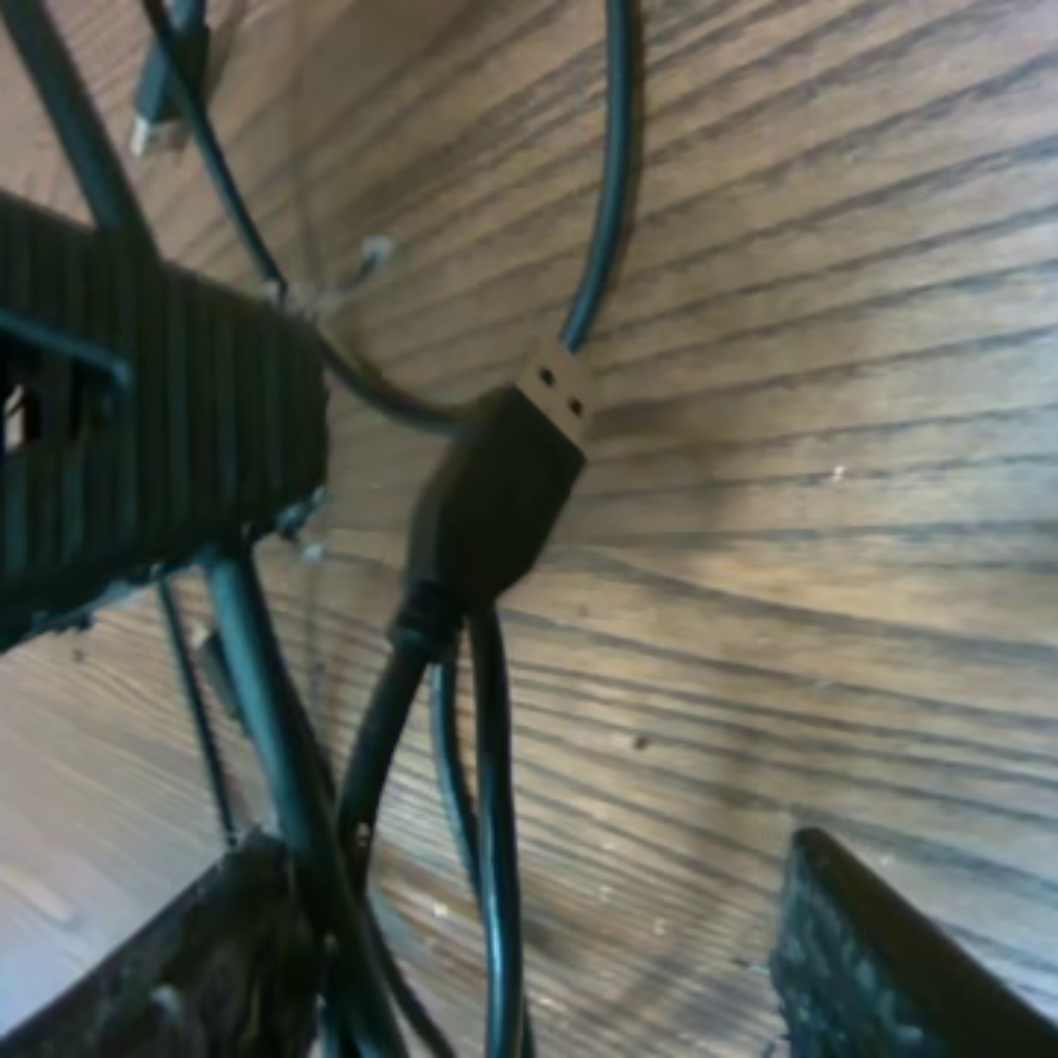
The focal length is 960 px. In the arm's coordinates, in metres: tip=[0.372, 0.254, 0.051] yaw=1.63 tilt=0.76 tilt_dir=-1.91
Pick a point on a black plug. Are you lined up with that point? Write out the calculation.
Black plug: pixel (154, 107)
Going straight down, the gripper lands at: (835, 715)
Offset right in the picture ≈ -0.188 m
Offset up in the picture ≈ 0.115 m
Picture right, in the arm's axes = (cos(yaw), sin(yaw)) = (cos(1.63), sin(1.63)) = (-0.059, 0.998)
Picture up, in the arm's axes = (-sin(yaw), cos(yaw)) = (-0.998, -0.059)
Move = offset right × picture right + offset up × picture up = -0.188 × (-0.059, 0.998) + 0.115 × (-0.998, -0.059) = (-0.104, -0.194) m
Goal = tip + move = (0.372, 0.254) + (-0.104, -0.194) = (0.268, 0.060) m
Length of the move = √((-0.104)² + (-0.194)²) = 0.220 m
Lined up (within 0.02 m)? 0.220 ≥ 0.02, so no
